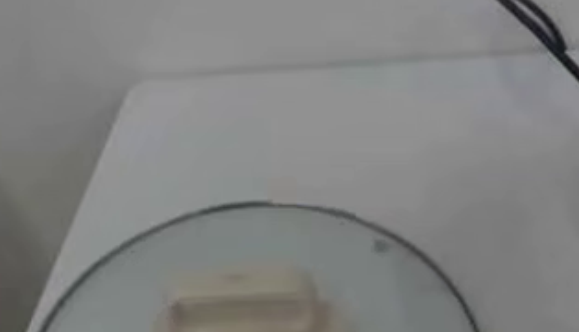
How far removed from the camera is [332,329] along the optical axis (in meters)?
0.331

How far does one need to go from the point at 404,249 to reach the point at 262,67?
0.288 meters

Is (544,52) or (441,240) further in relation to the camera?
(544,52)

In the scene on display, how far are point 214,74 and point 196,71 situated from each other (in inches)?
0.76

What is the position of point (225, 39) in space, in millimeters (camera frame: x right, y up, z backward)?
(-65, 124, -615)

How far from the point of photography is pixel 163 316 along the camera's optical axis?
32.0cm

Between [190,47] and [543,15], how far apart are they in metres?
0.342

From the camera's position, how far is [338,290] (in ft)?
1.284

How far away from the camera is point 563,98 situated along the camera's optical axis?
56.4 centimetres

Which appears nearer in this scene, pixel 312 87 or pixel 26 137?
pixel 312 87

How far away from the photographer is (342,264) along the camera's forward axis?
0.410 meters

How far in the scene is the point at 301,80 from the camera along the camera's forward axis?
0.617 m

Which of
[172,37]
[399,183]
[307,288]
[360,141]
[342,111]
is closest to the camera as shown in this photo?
[307,288]

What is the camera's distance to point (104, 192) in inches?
19.31

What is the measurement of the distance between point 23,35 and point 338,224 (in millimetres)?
386

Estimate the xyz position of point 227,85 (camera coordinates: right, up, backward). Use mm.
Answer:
(-63, 79, -617)

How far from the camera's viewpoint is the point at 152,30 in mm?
607

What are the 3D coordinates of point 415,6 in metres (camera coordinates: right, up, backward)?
(0.118, 0.150, -0.604)

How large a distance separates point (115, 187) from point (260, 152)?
0.126 metres

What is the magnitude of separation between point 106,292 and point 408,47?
0.388 m

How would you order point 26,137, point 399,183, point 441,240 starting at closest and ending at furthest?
point 441,240 → point 399,183 → point 26,137

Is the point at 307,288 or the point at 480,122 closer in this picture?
the point at 307,288

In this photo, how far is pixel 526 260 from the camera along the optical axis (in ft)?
1.333
